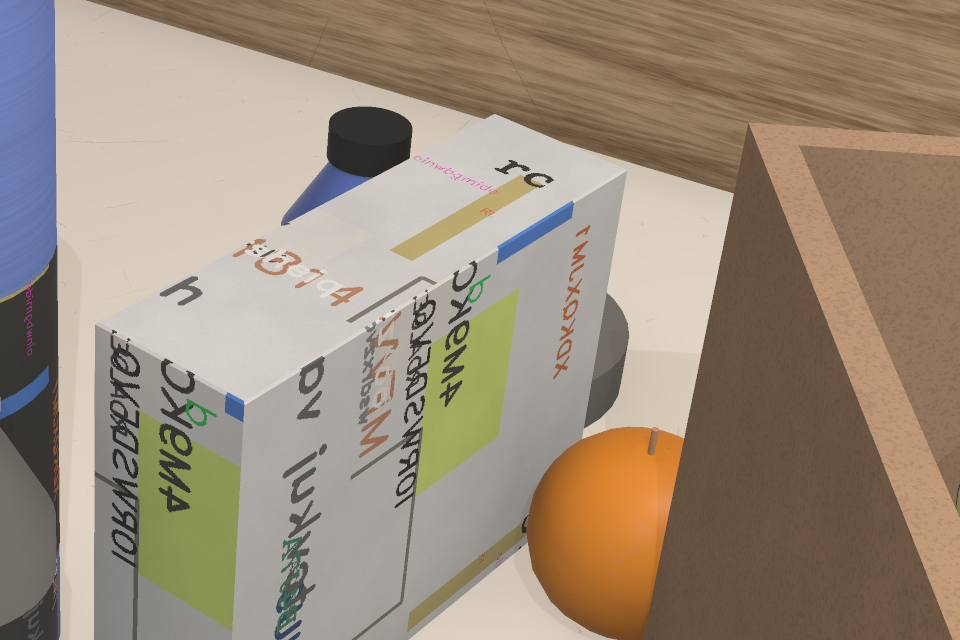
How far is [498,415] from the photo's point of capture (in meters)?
0.669

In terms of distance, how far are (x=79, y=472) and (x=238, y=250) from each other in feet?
0.589

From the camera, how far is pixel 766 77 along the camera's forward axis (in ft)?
3.133

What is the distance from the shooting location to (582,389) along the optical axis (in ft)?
2.360

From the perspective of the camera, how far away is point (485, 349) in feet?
2.102

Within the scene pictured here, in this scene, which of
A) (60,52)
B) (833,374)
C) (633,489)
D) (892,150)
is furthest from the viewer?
(60,52)

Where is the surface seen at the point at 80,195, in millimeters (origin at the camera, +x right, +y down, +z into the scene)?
(-189, -59, 919)

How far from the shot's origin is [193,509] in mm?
566

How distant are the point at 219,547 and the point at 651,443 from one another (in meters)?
0.170

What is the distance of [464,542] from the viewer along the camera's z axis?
687mm

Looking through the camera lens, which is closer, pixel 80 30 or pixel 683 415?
pixel 683 415

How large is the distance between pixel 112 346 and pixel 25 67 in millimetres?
84

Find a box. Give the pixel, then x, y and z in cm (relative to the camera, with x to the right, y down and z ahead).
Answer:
(353, 400), at (-3.8, 2.4, 58.2)

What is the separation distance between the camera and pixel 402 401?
608mm

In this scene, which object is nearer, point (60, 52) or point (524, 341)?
point (524, 341)

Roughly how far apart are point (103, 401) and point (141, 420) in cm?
1.5

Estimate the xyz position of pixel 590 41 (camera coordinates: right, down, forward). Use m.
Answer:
(0.056, -0.141, 0.985)

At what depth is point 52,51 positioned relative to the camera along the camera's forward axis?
545 millimetres
